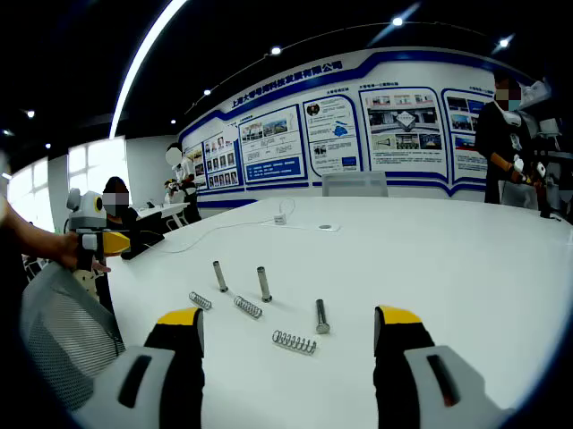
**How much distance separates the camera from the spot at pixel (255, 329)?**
21.8 cm

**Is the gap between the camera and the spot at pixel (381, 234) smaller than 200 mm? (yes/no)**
no

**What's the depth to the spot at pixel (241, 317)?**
24.1 cm

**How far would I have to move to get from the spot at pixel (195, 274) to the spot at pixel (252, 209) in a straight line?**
70.1 cm

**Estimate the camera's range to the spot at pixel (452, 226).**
43.3 cm

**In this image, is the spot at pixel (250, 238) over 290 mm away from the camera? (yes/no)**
yes

